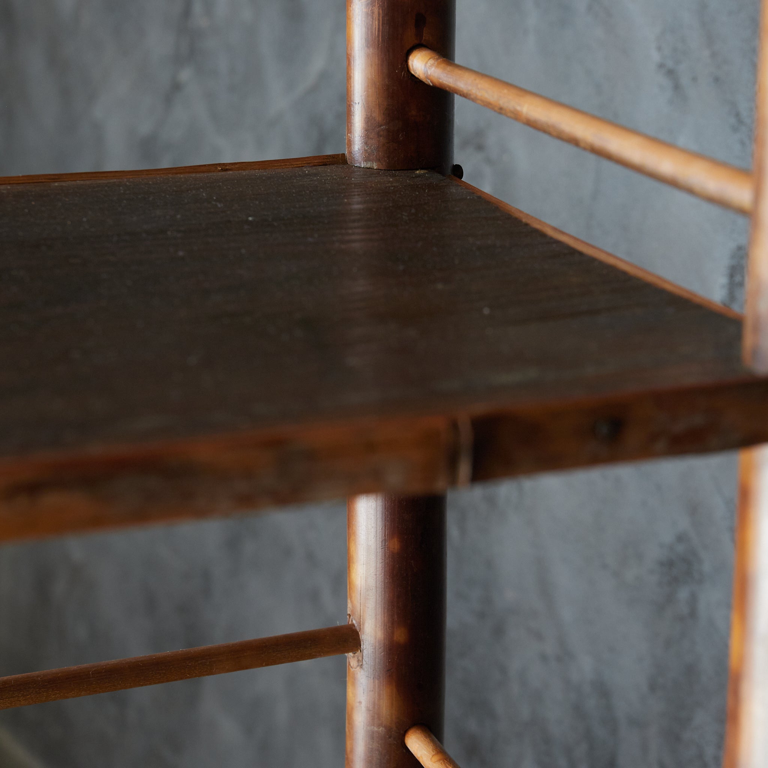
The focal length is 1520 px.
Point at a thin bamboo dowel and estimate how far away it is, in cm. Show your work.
Pixel: (592, 134)
Edges: (408, 60), (752, 198)
Apparent size = √((752 - 408)² + (198 - 60)²) = 371 px
Actual size ≈ 11.5 cm
Distance = focal length · actual size / apparent size = 1520 · 11.5 / 371 = 47.1 cm
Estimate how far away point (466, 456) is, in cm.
37.9
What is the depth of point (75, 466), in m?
0.355
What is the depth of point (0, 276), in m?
0.490
